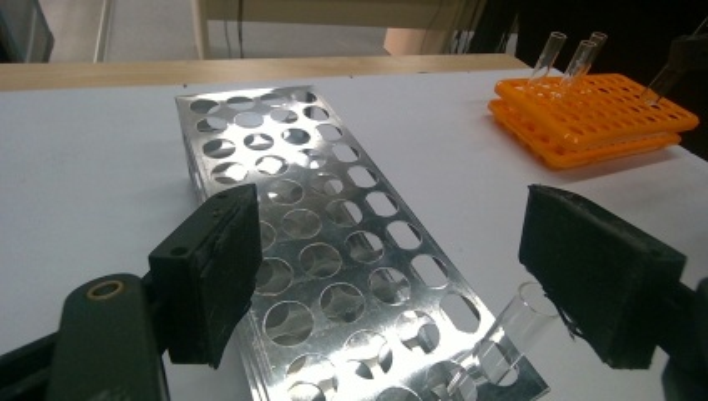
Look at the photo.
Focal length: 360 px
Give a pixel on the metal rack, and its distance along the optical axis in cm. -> column 334, row 251, 17cm
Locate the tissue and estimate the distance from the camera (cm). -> I don't see the tissue anywhere in the frame.
